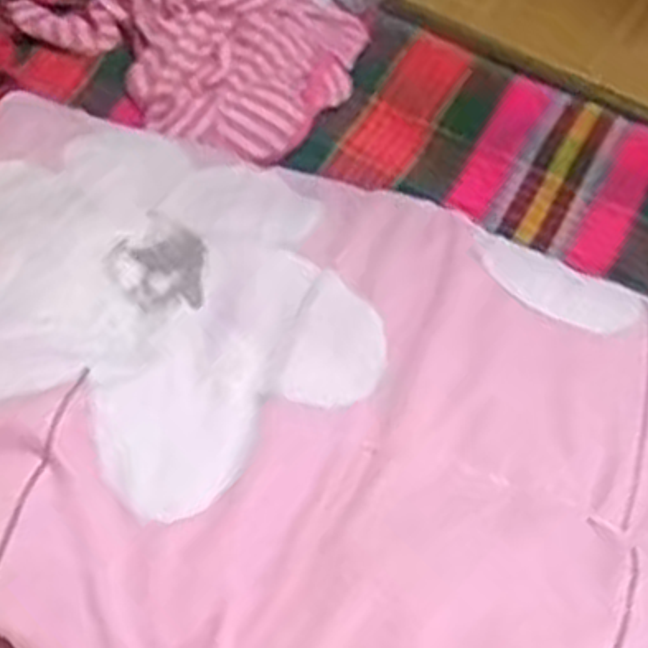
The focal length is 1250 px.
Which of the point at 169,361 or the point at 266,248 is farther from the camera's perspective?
the point at 266,248

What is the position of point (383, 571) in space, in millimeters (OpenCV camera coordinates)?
(29, 122, 631)

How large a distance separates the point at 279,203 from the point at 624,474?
259 millimetres

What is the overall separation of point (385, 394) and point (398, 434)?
2.4 centimetres

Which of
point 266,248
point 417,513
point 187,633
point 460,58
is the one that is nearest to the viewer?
point 187,633

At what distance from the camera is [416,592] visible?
0.627m

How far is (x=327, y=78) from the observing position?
42.91 inches

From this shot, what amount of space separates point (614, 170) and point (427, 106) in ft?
0.554

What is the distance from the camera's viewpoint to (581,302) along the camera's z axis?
2.579 feet

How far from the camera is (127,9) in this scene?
1.102 meters

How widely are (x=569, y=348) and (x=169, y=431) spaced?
0.252 meters

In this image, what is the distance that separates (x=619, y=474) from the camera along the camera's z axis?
71.4 centimetres

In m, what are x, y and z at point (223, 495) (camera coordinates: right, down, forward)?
(-0.050, 0.085, 0.628)

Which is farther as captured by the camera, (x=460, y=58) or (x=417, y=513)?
(x=460, y=58)

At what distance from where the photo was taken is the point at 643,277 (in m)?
1.050

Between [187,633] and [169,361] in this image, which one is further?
[169,361]

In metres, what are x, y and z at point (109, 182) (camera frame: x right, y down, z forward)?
(-0.131, -0.086, 0.753)

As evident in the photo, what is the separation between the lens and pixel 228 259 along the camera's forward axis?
722mm

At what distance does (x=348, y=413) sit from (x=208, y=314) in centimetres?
9.4

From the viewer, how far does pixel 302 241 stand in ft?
2.465

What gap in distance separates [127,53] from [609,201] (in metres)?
0.439

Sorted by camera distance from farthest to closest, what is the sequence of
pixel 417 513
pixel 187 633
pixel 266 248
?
1. pixel 266 248
2. pixel 417 513
3. pixel 187 633

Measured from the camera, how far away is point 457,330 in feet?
2.410
